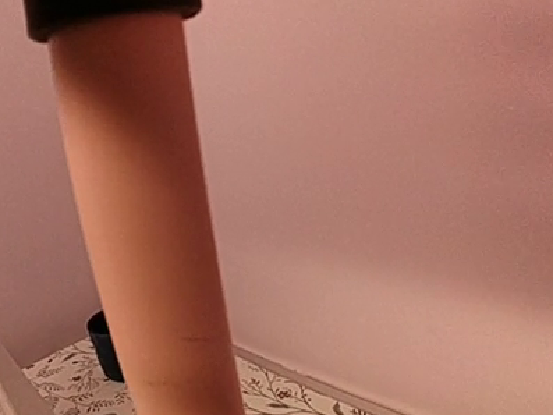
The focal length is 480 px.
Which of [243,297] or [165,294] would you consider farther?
[243,297]

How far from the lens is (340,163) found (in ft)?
1.65

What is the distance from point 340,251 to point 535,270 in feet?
0.72

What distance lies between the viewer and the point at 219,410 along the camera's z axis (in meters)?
0.07

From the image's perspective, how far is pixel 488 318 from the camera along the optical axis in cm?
42.6

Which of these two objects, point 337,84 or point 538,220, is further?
point 337,84

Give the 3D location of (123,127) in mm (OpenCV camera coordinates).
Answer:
(-18, -10, 54)

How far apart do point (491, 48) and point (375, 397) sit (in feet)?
1.38

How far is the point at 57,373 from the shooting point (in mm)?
649

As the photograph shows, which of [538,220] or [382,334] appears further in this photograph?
[382,334]

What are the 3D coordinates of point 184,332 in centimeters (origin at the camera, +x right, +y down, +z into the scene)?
(-1.3, 1.7, 6.2)

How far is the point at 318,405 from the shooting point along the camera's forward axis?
0.55 m

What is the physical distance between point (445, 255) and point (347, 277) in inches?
5.06

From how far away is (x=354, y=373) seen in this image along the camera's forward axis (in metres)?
0.57

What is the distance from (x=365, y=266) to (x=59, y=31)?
0.49m

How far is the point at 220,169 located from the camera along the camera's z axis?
63.5 cm

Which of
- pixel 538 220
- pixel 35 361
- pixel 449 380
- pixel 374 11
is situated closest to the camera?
pixel 538 220

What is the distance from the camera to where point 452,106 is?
40.2cm

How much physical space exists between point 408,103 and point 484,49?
3.60 inches

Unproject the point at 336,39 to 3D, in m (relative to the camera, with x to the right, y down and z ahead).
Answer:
(0.061, -0.172, 0.464)

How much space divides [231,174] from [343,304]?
0.22 metres

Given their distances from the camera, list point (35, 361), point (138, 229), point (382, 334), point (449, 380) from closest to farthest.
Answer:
1. point (138, 229)
2. point (449, 380)
3. point (382, 334)
4. point (35, 361)

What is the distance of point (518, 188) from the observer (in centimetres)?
37.8
